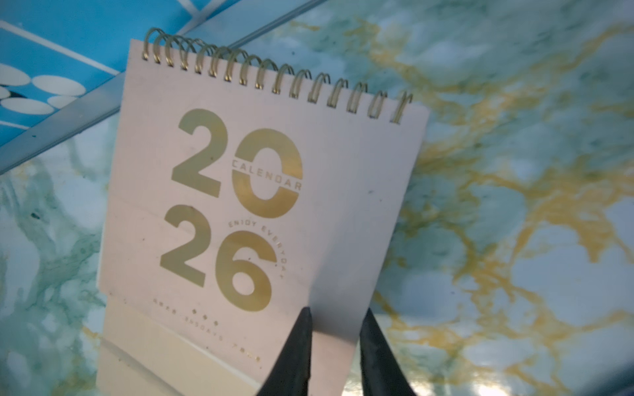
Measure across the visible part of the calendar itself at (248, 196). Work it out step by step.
Real size: about 13.6 cm
Edge pixels: (208, 351), (284, 64)
Size in pixels = sqrt((284 - 208)^2 + (351 - 64)^2) = 297 px
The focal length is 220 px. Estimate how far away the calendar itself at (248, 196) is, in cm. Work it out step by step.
Depth = focal length * real size / size in pixels = 220 * 13.6 / 297 = 10.1 cm
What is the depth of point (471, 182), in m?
0.089
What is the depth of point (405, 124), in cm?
8.1
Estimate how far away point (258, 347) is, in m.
0.107
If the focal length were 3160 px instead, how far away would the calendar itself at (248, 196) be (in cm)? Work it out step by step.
Depth = focal length * real size / size in pixels = 3160 * 13.6 / 297 = 144.7 cm
